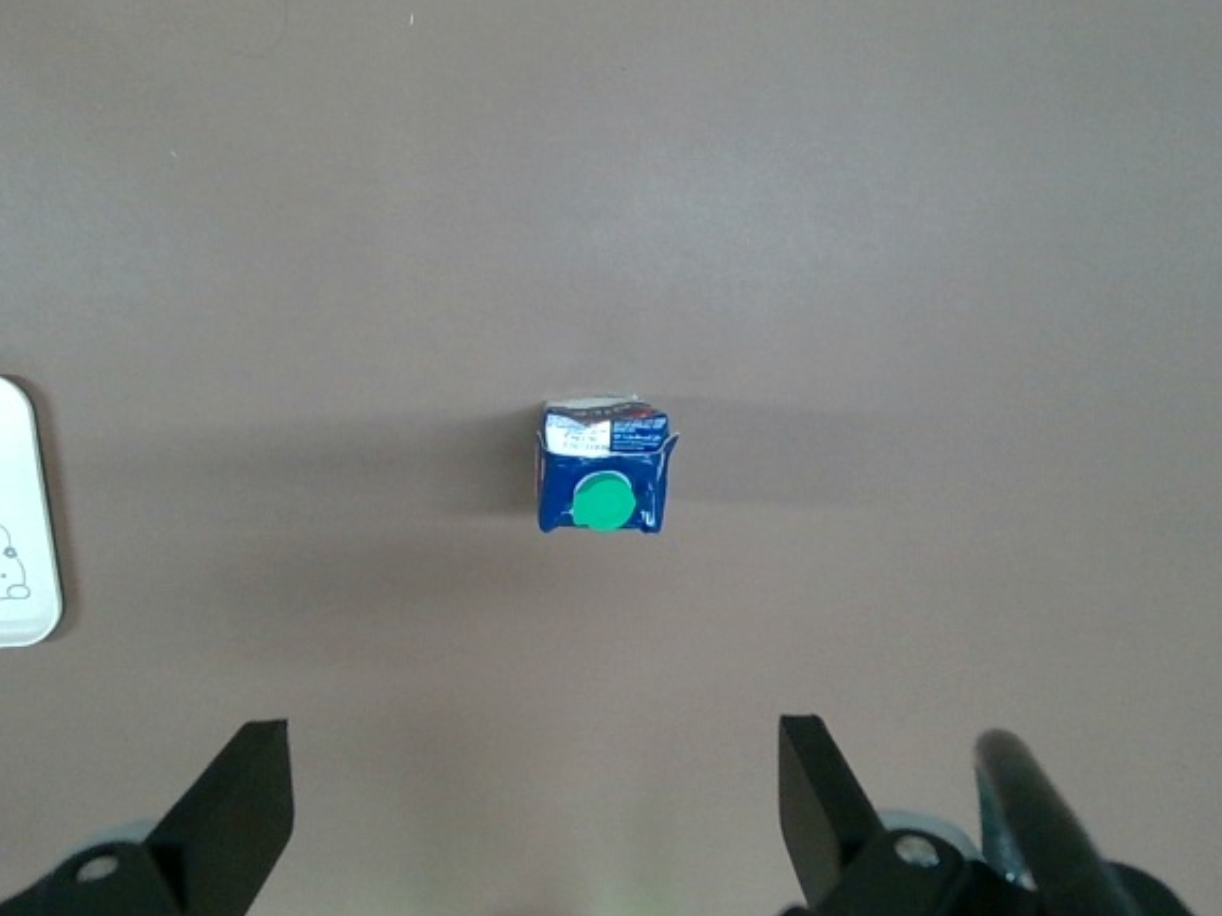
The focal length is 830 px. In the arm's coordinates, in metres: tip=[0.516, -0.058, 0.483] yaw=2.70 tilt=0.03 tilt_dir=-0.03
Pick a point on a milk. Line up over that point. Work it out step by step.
Milk: at (604, 467)
Where the gripper would land: (579, 472)
Error right in the image ≈ 0.013 m
Error up in the image ≈ 0.002 m
Image right, in the arm's axes = (cos(yaw), sin(yaw)) = (cos(2.70), sin(2.70)) = (-0.904, 0.427)
Image up, in the arm's axes = (-sin(yaw), cos(yaw)) = (-0.427, -0.904)
Move = error right × image right + error up × image up = 0.013 × (-0.904, 0.427) + 0.002 × (-0.427, -0.904) = (-0.013, 0.004) m
New position = tip + move = (0.516, -0.058) + (-0.013, 0.004) = (0.503, -0.054) m
Distance to move = √((-0.013)² + 0.004²) = 0.014 m
Already lined up (within 0.02 m)? 0.014 < 0.02, so yes
